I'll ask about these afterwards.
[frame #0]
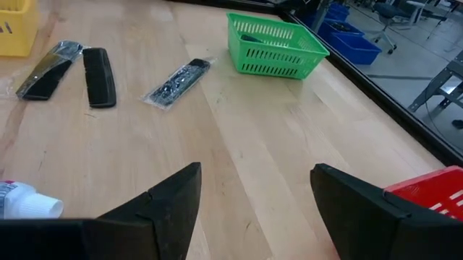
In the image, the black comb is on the left.
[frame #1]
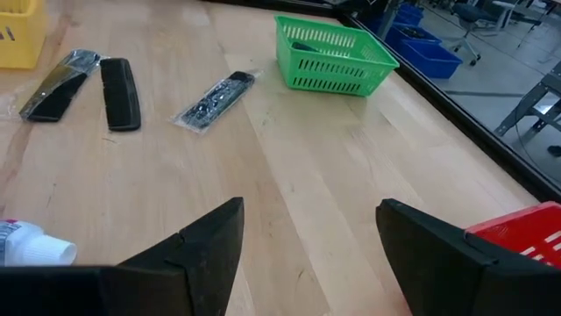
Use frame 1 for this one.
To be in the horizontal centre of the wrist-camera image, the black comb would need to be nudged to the right.
